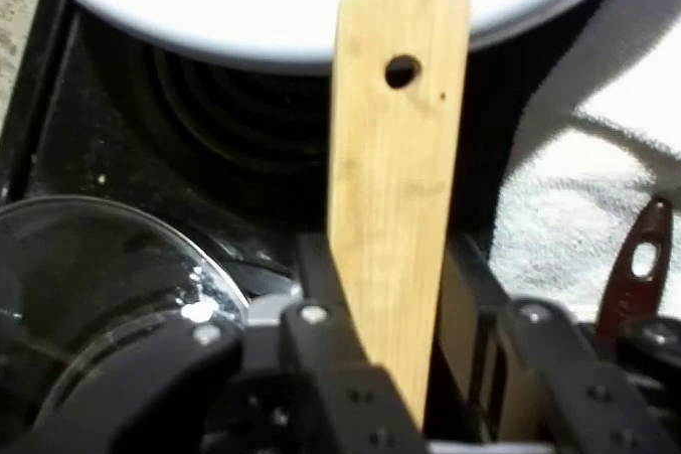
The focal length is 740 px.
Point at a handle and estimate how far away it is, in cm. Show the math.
Pixel: (402, 11)
Edges: (329, 190), (448, 202)
Span in pixels = √((448 − 329)² + (202 − 190)²) = 120 px
True span ≈ 2.5 cm
Depth = focal length × true span ÷ span in pixels = 740 × 2.5 ÷ 120 = 15.4 cm
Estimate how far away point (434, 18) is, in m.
0.141
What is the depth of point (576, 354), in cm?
11.3
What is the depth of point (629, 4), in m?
0.259
